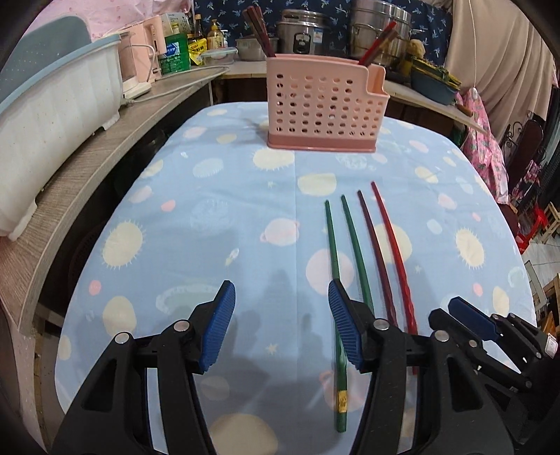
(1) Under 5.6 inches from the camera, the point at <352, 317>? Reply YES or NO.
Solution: YES
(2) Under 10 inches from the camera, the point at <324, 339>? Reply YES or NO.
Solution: YES
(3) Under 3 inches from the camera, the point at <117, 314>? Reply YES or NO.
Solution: NO
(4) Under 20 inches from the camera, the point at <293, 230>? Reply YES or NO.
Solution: YES
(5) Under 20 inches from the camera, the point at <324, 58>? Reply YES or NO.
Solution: YES
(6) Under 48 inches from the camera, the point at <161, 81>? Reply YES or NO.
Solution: YES
